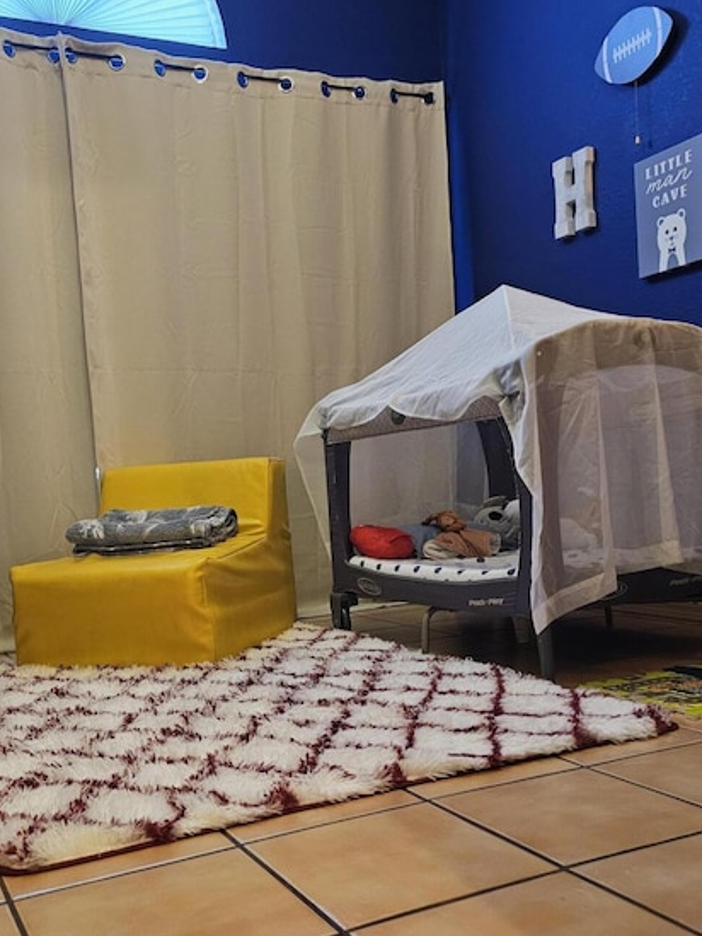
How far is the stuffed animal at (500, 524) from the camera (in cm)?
311.3
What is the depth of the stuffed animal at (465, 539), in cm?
299.2
